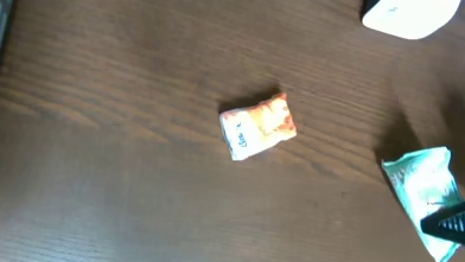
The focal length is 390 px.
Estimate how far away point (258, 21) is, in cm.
43.3
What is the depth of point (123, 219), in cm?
40.7
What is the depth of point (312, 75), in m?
0.448
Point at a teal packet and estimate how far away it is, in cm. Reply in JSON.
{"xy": [420, 177], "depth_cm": 43.8}
